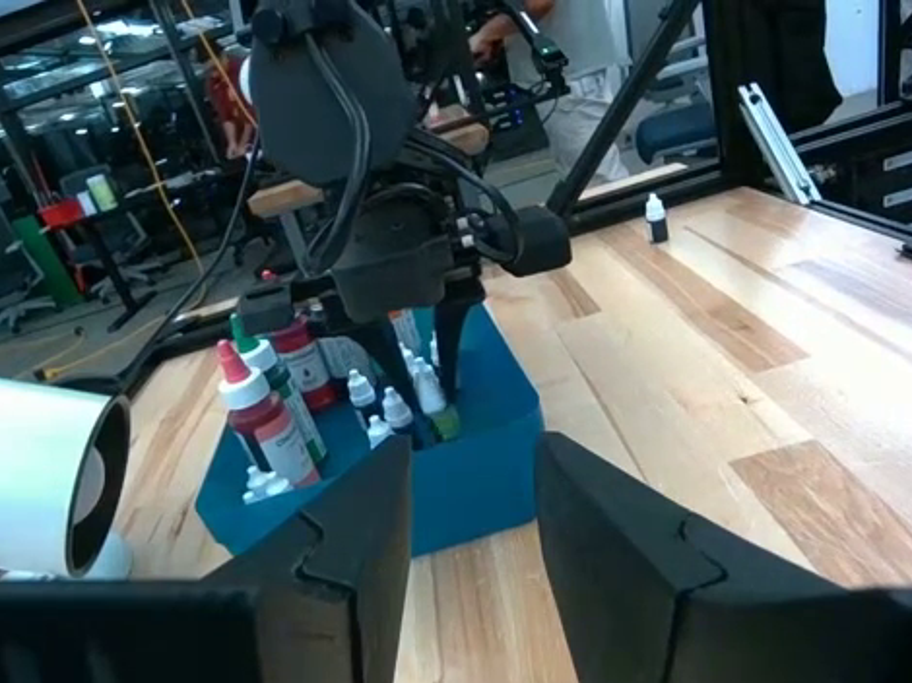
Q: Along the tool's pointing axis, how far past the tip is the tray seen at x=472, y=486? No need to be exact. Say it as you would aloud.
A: one hundred eighty-two millimetres
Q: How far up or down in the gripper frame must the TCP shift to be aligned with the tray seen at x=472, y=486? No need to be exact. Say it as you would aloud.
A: one hundred seventeen millimetres down
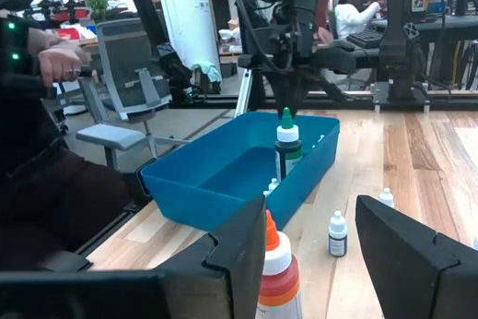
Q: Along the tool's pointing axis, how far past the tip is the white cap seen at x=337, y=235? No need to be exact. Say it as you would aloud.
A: one hundred fifty-five millimetres
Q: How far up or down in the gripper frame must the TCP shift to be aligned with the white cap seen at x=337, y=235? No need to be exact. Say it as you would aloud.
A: one hundred twenty-five millimetres down
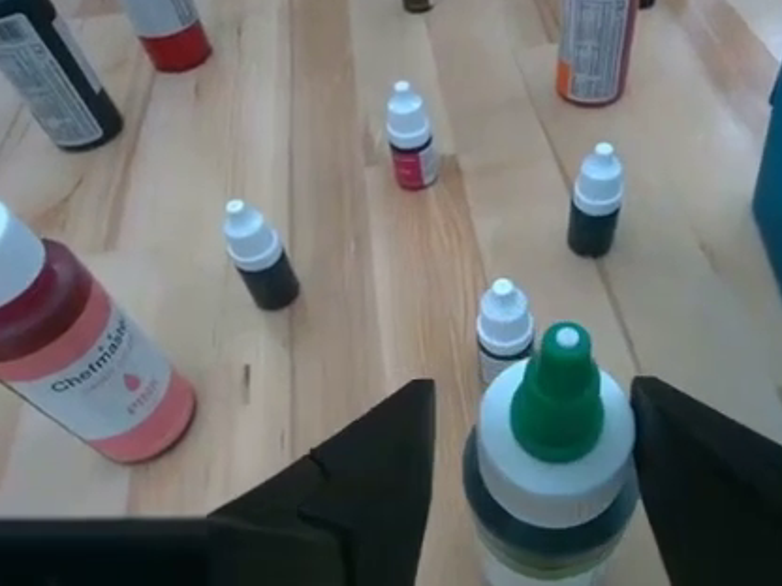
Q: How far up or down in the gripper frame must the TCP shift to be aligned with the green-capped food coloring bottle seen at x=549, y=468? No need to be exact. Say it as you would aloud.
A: three millimetres down
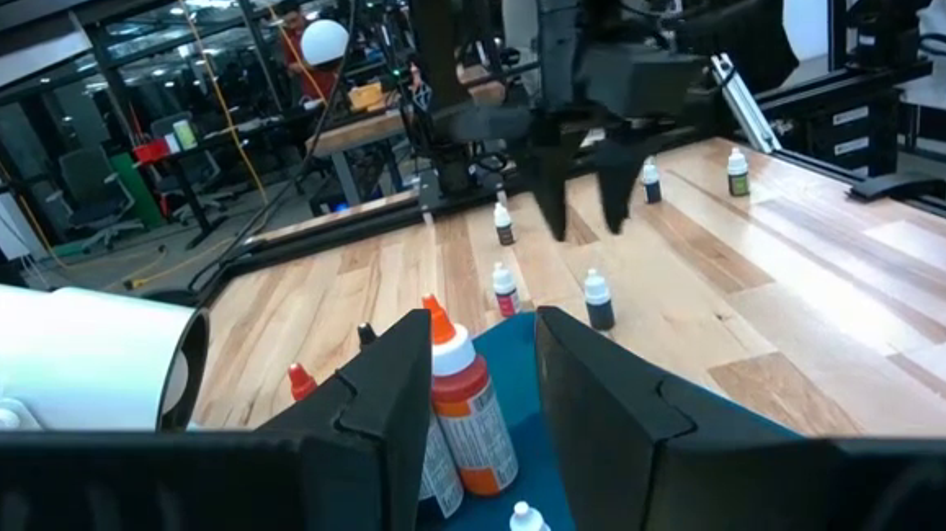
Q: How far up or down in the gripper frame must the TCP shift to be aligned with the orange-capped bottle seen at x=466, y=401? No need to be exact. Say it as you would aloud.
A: one hundred seventeen millimetres down
